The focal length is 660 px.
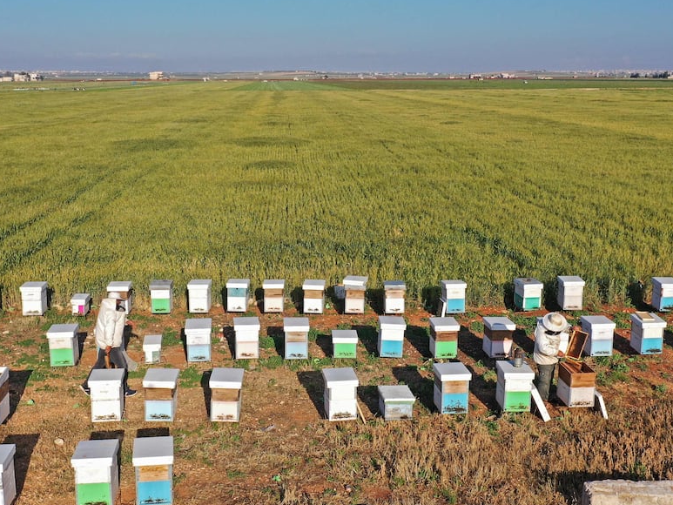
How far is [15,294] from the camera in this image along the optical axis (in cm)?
1564

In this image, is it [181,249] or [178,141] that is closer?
[181,249]

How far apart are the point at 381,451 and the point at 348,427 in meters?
0.84

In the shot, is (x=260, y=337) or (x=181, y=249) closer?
(x=260, y=337)

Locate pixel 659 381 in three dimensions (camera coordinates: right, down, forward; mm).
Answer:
(5871, 2350, 11934)

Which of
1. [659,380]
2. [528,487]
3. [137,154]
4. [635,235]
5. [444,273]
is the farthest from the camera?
[137,154]

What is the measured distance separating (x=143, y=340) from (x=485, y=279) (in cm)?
839

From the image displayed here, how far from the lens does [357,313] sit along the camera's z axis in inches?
587

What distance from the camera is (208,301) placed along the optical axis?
14545mm

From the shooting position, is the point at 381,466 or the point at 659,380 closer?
the point at 381,466

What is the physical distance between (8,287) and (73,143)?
3469 centimetres

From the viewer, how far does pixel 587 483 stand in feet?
25.0

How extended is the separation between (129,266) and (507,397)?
35.4 ft

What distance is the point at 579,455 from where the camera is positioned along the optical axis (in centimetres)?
924

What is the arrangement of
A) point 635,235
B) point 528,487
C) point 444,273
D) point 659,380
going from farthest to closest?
point 635,235 > point 444,273 > point 659,380 > point 528,487

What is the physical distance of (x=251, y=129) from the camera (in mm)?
58010

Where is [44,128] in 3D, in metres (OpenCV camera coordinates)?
(-25.34, -10.78, 57.15)

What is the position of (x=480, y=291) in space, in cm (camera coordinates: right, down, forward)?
(347, 93, 1585)

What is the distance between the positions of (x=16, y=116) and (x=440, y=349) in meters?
70.3

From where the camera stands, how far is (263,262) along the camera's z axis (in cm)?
1769

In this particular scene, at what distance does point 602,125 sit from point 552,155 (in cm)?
2093

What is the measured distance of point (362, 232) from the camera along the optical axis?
70.7 ft

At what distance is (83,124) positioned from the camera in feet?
203
